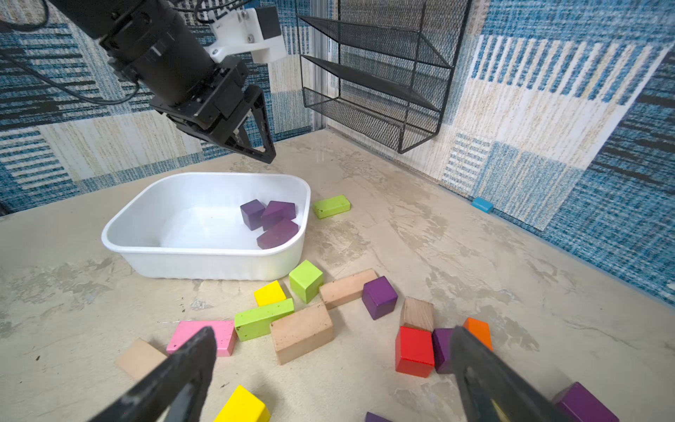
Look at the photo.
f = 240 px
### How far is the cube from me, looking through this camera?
Estimated at 26.6 cm.

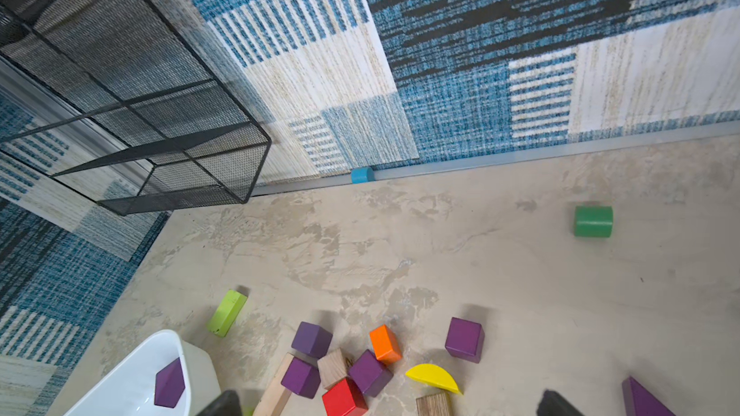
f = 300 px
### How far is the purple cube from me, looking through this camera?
Estimated at 28.7 cm.

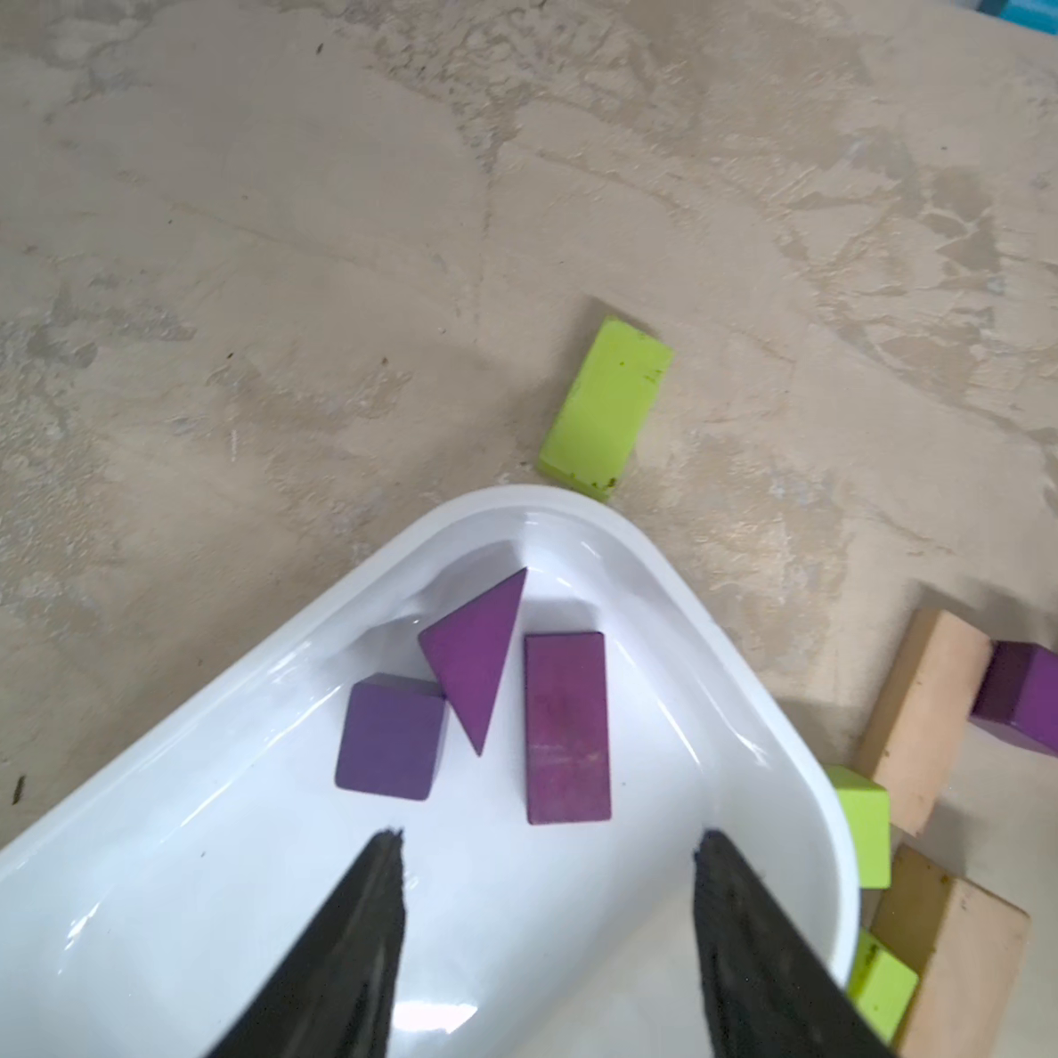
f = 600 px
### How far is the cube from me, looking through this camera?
Estimated at 18.2 cm.

